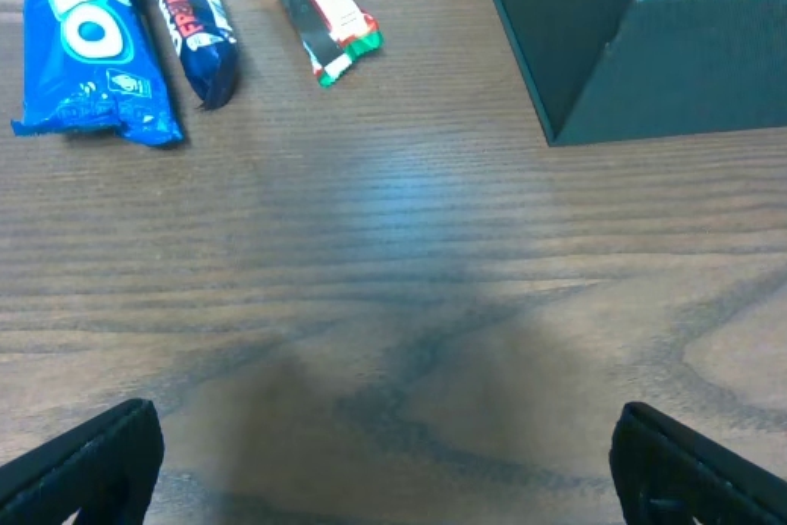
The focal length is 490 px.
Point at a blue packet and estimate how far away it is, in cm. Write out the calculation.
Pixel: (188, 2)
Edges: (175, 46), (230, 24)
Size in pixels = √((230 − 175)² + (46 − 24)²) = 59 px
Real size ≈ 2.6 cm
Distance = focal length × real size ÷ size in pixels = 490 × 2.6 ÷ 59 = 21.6 cm
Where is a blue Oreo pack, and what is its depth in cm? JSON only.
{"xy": [94, 79], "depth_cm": 19.5}
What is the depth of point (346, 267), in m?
0.20
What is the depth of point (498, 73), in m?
0.25
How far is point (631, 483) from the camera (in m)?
0.09
